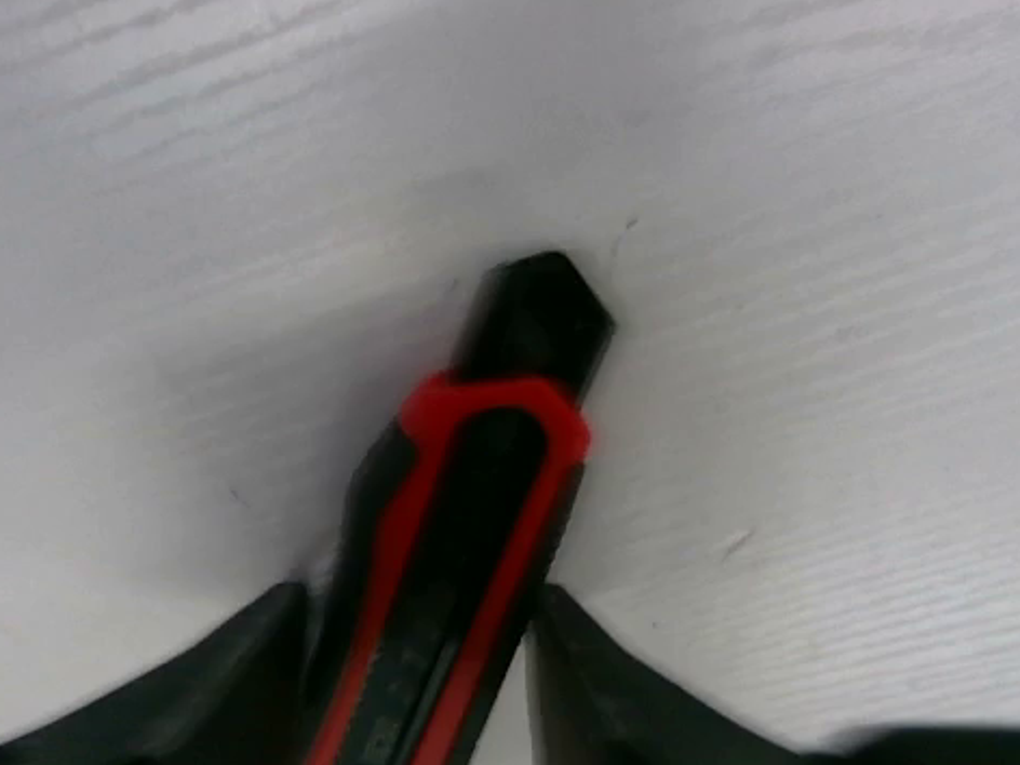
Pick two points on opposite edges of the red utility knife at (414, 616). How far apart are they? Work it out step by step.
Real span ≈ 2.9 cm
Endpoints: (332, 584), (511, 655)
Span in pixels = √((511 - 332)² + (655 - 584)²) = 193 px
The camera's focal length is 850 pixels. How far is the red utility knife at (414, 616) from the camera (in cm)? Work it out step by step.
Depth = focal length · real span / span in pixels = 850 · 2.9 / 193 = 12.8 cm
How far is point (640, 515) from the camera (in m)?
0.140
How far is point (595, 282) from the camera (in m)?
0.123
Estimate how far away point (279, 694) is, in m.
0.128
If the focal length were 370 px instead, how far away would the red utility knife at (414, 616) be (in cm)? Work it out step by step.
Depth = focal length · real span / span in pixels = 370 · 2.9 / 193 = 5.6 cm
